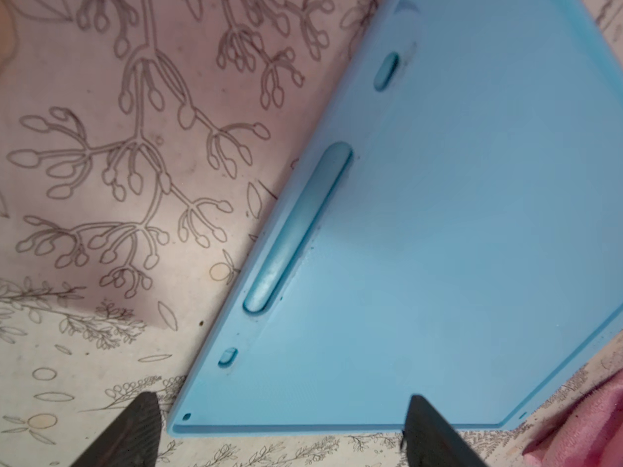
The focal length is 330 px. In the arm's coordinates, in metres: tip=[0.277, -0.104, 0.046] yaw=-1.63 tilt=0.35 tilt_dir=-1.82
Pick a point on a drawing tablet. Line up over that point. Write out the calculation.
Drawing tablet: at (491, 212)
Going straight down, the gripper lands at: (261, 320)
Offset right in the picture ~ 0.098 m
Offset up in the picture ~ 0.024 m
Picture right, in the arm's axes = (cos(yaw), sin(yaw)) = (cos(-1.63), sin(-1.63)) = (-0.059, -0.998)
Picture up, in the arm's axes = (-sin(yaw), cos(yaw)) = (0.998, -0.059)
Move = offset right * picture right + offset up * picture up = 0.098 * (-0.059, -0.998) + 0.024 * (0.998, -0.059) = (0.018, -0.099) m
Goal = tip + move = (0.277, -0.104) + (0.018, -0.099) = (0.295, -0.203) m
Distance to move = sqrt(0.018**2 + (-0.099)**2) = 0.101 m
Already lined up (within 0.02 m)? 0.101 >= 0.02, so no
